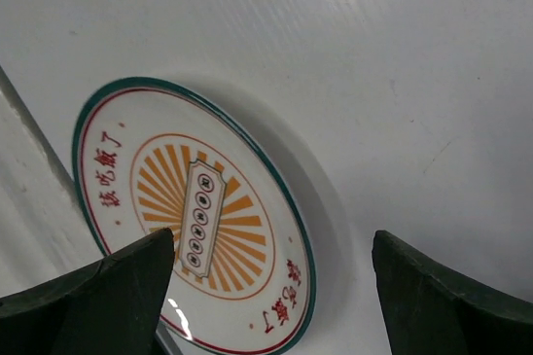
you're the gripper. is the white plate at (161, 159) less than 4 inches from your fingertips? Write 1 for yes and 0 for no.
0
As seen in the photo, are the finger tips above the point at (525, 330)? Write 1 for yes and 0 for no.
1
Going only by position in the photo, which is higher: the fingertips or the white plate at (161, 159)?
the white plate at (161, 159)
